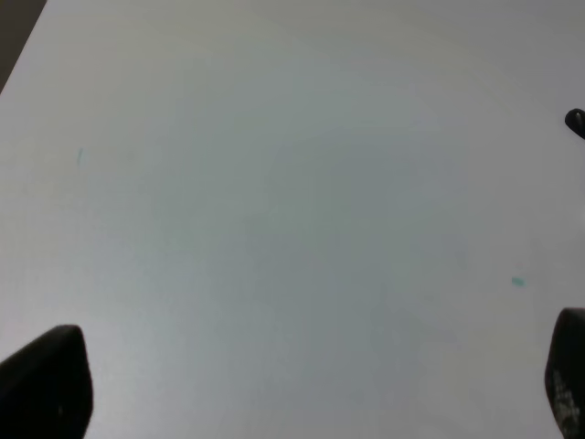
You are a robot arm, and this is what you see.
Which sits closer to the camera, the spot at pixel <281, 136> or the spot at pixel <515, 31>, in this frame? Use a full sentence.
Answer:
Between the spot at pixel <281, 136> and the spot at pixel <515, 31>, the one closer to the camera is the spot at pixel <281, 136>.
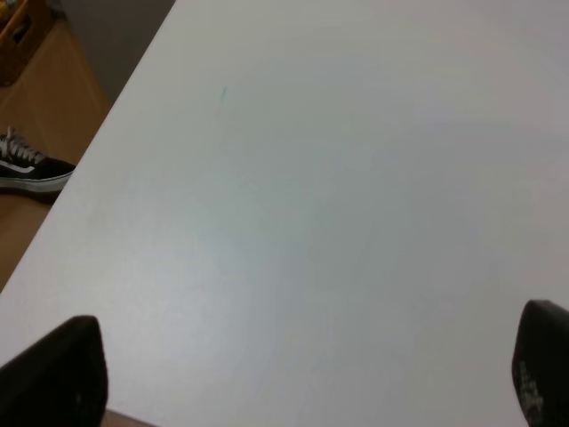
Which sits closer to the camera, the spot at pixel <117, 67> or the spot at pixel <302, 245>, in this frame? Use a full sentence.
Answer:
Between the spot at pixel <117, 67> and the spot at pixel <302, 245>, the one closer to the camera is the spot at pixel <302, 245>.
